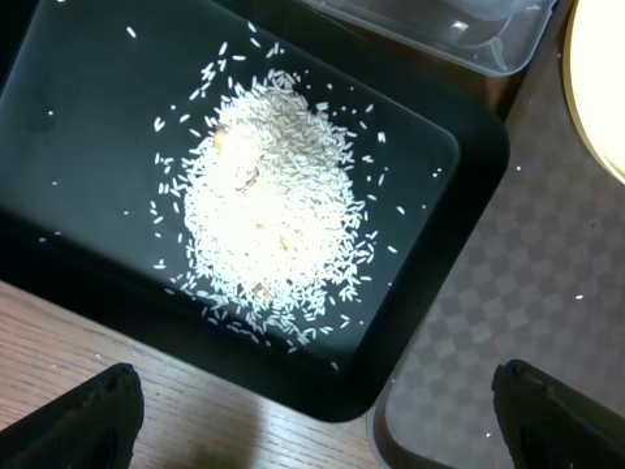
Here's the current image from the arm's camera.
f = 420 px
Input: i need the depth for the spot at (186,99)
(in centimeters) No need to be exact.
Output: About 24 centimeters.
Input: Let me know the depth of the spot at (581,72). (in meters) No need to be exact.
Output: Estimated at 0.24 meters.
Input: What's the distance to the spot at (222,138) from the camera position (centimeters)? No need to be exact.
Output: Depth: 24 centimeters.
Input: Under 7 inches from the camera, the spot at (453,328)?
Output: no
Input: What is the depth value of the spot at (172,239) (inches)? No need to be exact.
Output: It's about 10 inches away.
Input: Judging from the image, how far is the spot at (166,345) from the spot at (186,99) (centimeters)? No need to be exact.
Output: Estimated: 14 centimeters.
